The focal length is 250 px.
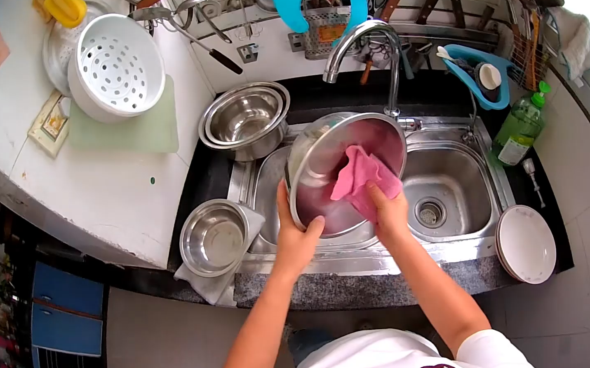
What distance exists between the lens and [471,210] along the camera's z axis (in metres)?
0.64

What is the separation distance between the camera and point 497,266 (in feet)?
1.42

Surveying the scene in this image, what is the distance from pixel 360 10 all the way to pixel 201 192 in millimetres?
648

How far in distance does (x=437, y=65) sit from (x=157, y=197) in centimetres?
91.6

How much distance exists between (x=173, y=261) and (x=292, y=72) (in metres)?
0.67

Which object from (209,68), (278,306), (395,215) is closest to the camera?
(278,306)

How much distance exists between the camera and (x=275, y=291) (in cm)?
33.9

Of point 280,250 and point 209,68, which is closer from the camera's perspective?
point 280,250

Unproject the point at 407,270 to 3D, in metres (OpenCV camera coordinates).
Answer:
(0.178, 0.138, 0.360)

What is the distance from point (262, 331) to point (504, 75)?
80.0 cm

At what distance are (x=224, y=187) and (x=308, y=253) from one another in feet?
1.50

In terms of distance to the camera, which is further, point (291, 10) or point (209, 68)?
point (209, 68)

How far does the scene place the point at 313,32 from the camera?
1.945 ft

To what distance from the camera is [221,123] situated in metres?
0.73

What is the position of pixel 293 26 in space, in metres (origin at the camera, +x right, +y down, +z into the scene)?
(-0.013, -0.321, 0.444)

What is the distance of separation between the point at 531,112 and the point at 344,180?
529 millimetres

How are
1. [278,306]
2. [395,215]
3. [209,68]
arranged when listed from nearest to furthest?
[278,306]
[395,215]
[209,68]

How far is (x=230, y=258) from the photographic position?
586 millimetres

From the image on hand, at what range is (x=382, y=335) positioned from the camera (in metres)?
0.36

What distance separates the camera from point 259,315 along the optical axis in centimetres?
33.2

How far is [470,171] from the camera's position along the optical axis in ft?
2.02

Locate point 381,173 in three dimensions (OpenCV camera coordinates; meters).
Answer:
(0.149, -0.020, 0.422)
